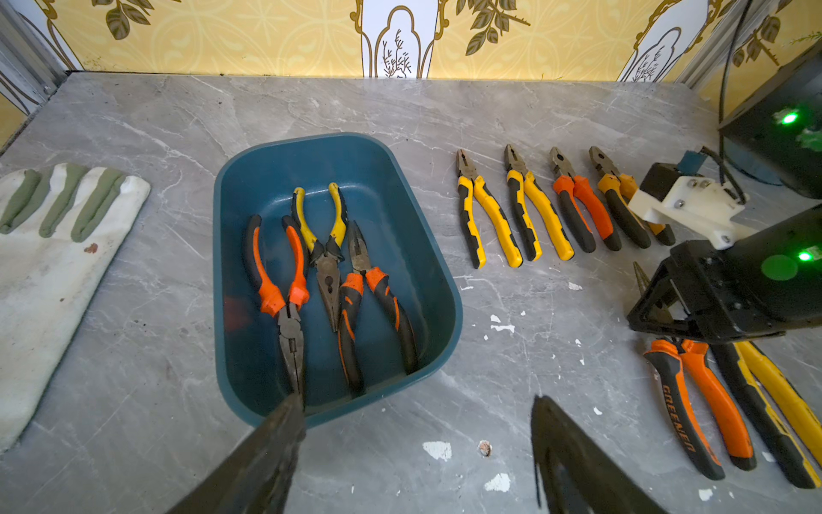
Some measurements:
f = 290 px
<question>I need to know whether the orange-handled pliers at 281,309 is less than 0.07 meters from the hand's fingertips.
A. No
B. Yes</question>
<answer>A</answer>
<question>I need to know whether the dark teal storage box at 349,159 is less than 0.7 meters from the hand's fingertips.
A. Yes
B. No</question>
<answer>A</answer>
